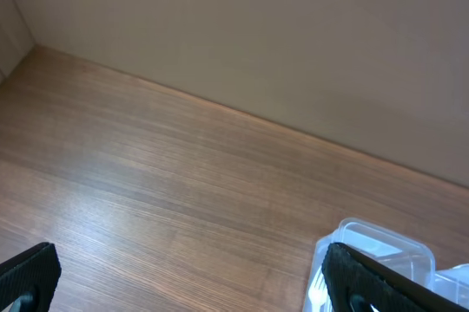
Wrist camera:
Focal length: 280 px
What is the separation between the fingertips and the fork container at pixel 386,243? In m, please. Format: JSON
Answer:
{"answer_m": 0.45}
